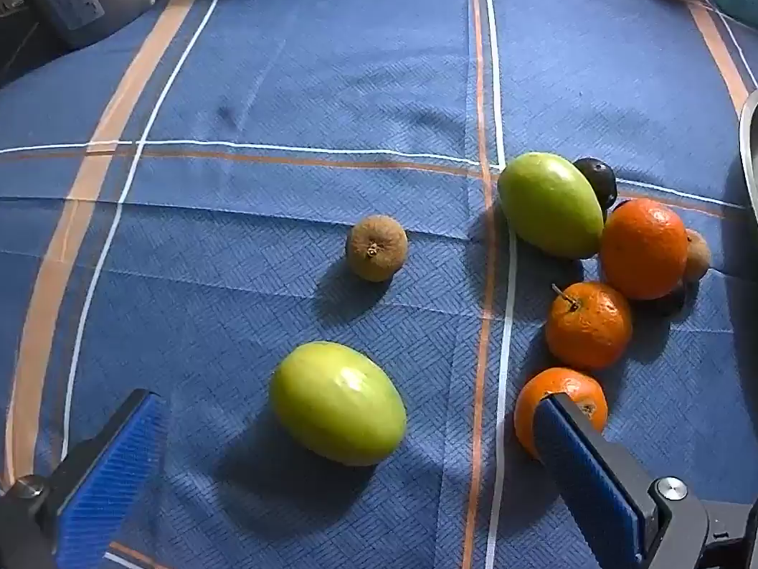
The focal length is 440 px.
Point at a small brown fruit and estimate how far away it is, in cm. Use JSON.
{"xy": [376, 248], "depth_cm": 17.3}
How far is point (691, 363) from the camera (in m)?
0.158
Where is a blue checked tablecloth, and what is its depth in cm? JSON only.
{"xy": [267, 82], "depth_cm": 24.1}
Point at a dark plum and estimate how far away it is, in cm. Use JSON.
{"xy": [599, 182], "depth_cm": 17.7}
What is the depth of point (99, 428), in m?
0.176
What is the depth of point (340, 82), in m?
0.235
